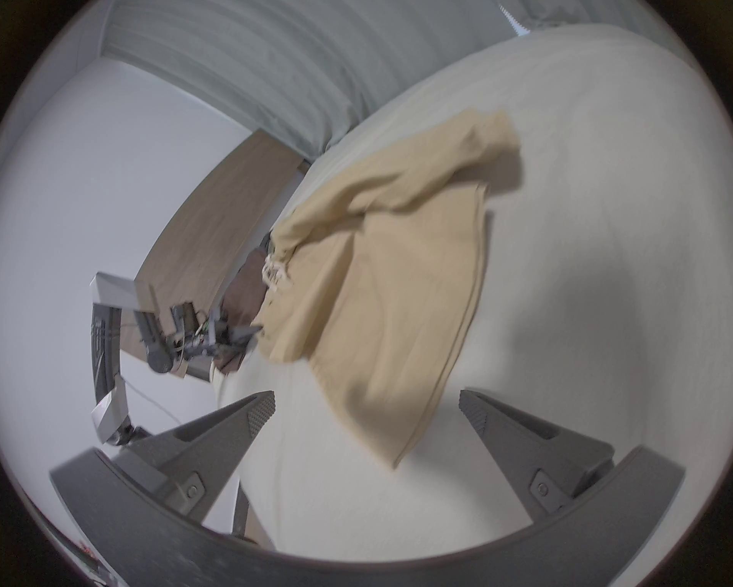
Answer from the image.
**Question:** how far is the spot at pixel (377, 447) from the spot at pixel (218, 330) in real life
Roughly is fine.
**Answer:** 36 centimeters

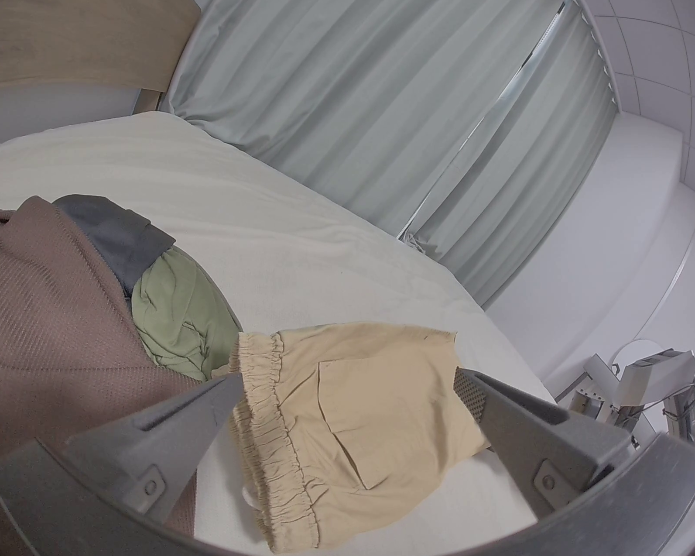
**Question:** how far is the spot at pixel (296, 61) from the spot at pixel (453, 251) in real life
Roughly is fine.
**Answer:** 153 centimeters

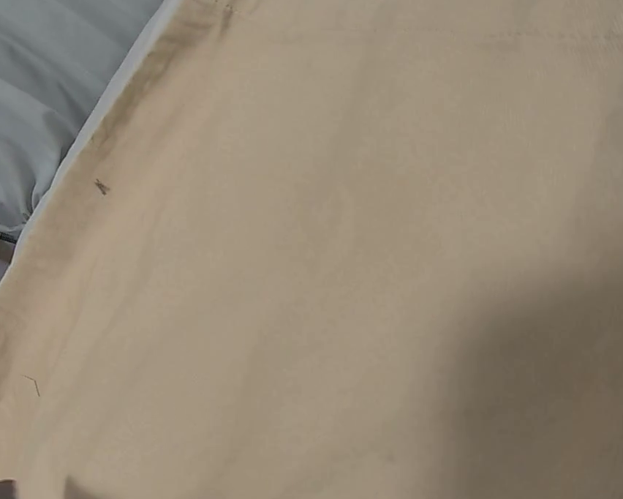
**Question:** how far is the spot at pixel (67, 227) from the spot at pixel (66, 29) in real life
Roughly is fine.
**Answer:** 97 centimeters

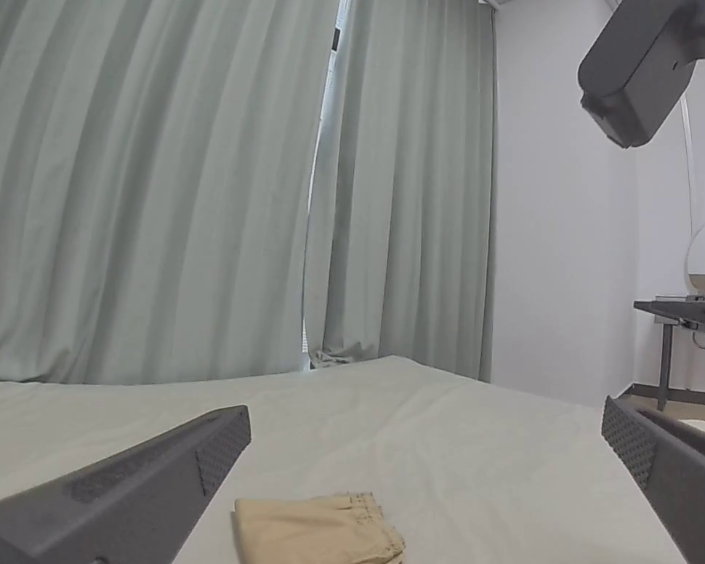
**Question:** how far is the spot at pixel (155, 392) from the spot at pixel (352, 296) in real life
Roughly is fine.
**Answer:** 92 centimeters

